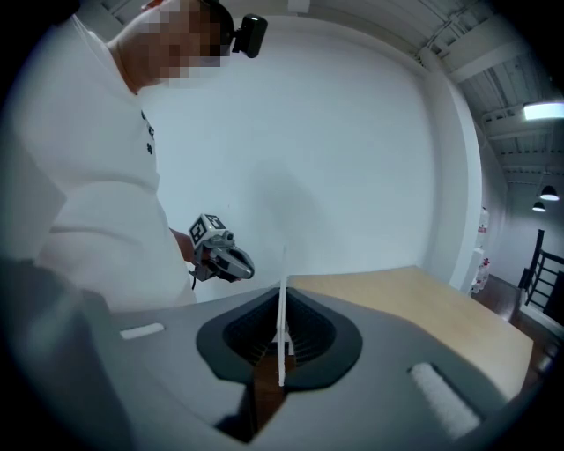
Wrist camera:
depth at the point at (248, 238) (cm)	69.2
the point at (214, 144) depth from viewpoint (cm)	61.8
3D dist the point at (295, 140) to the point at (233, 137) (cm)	33.0
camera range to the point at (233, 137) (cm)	61.6
